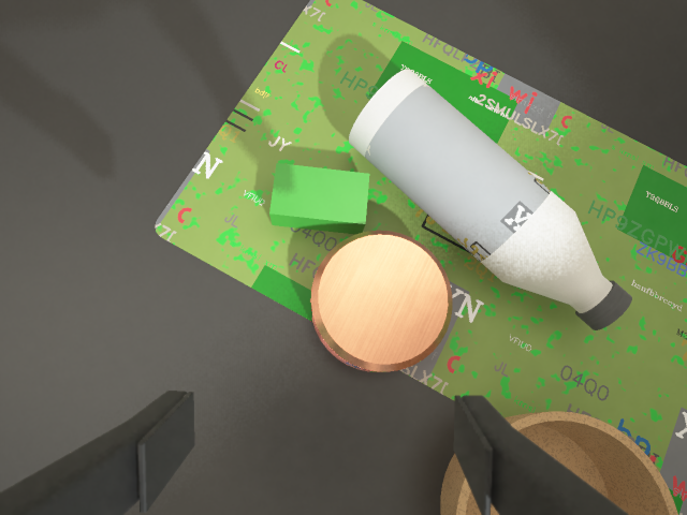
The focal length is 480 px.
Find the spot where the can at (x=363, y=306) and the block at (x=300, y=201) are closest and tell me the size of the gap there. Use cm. 0.7 centimeters
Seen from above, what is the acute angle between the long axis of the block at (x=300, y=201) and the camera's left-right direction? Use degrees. 5°
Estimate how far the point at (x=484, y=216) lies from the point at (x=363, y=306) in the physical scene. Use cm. 8.8 centimeters
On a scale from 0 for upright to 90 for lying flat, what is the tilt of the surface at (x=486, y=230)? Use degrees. 38°
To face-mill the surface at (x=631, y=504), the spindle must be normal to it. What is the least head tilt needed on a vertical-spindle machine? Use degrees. 83°
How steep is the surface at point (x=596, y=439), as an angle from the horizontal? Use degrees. 83°
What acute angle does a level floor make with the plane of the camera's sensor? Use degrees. 15°
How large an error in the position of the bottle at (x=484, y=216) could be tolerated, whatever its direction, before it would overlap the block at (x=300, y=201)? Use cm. 0.7 centimeters
